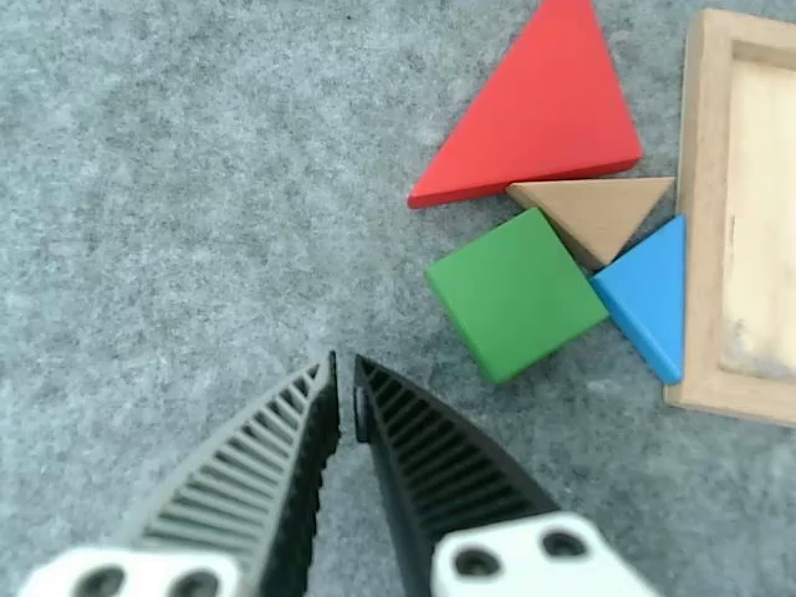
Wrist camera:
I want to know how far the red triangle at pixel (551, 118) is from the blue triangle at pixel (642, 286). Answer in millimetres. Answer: 55
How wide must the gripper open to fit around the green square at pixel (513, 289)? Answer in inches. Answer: 1.5
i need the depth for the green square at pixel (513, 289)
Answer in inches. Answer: 6.1
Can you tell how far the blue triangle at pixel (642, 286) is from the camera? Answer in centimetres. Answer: 16.0
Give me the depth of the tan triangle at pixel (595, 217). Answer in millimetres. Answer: 161
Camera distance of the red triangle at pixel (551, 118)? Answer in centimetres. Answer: 16.5
